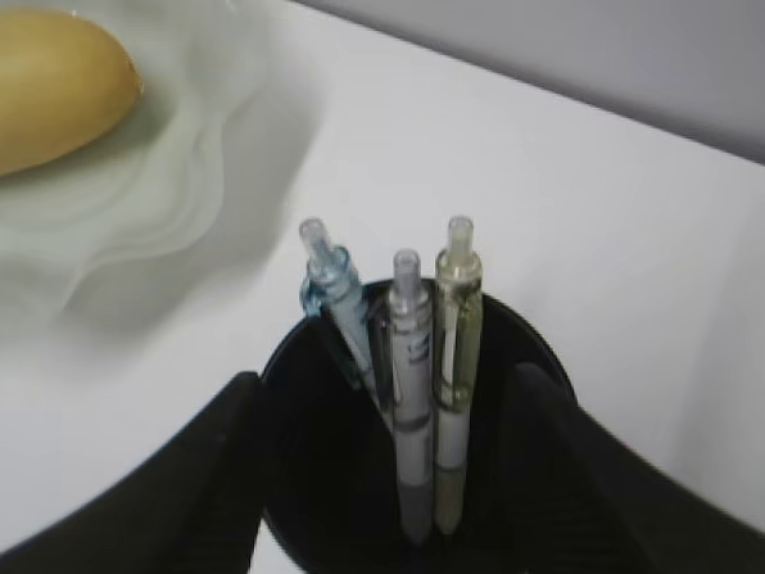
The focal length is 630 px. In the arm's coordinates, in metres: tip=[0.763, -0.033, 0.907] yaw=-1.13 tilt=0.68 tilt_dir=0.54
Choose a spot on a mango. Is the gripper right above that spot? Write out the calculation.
Mango: at (44, 90)
Going straight down, the gripper lands at: (398, 424)
Gap right in the picture ~ -0.139 m
Gap up in the picture ~ 0.131 m
Picture right, in the arm's axes = (cos(yaw), sin(yaw)) = (cos(-1.13), sin(-1.13)) = (0.427, -0.904)
Picture up, in the arm's axes = (-sin(yaw), cos(yaw)) = (0.904, 0.427)
Move = gap right * picture right + gap up * picture up = -0.139 * (0.427, -0.904) + 0.131 * (0.904, 0.427) = (0.059, 0.182) m
Target = tip + move = (0.763, -0.033) + (0.059, 0.182) = (0.822, 0.149) m
Length of the move = sqrt(0.059**2 + 0.182**2) = 0.191 m
Lined up (within 0.02 m)? 0.191 >= 0.02, so no
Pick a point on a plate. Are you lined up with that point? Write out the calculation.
Plate: at (172, 193)
Going straight down, the gripper lands at: (398, 424)
Gap right in the picture ~ -0.101 m
Gap up in the picture ~ 0.102 m
Picture right, in the arm's axes = (cos(yaw), sin(yaw)) = (cos(-1.13), sin(-1.13)) = (0.427, -0.904)
Picture up, in the arm's axes = (-sin(yaw), cos(yaw)) = (0.904, 0.427)
Move = gap right * picture right + gap up * picture up = -0.101 * (0.427, -0.904) + 0.102 * (0.904, 0.427) = (0.049, 0.135) m
Target = tip + move = (0.763, -0.033) + (0.049, 0.135) = (0.812, 0.102) m
Length of the move = sqrt(0.049**2 + 0.135**2) = 0.144 m
Lined up (within 0.02 m)? 0.144 >= 0.02, so no
